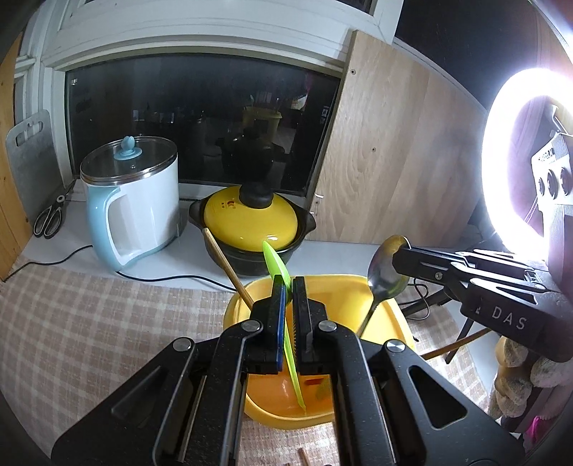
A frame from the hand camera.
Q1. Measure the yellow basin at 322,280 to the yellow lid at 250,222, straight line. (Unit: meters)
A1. About 0.143m.

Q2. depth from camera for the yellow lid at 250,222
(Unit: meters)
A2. About 0.291m.

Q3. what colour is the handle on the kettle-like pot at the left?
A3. The handle is light blue.

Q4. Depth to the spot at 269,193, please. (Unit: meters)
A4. About 0.313m.

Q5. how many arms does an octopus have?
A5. An octopus has eight arms.

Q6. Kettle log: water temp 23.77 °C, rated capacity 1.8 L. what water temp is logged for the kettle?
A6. 23.77 °C

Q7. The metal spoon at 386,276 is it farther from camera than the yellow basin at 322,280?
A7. No.

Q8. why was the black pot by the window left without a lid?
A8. it does have a lid on

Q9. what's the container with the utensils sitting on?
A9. a checked cloth

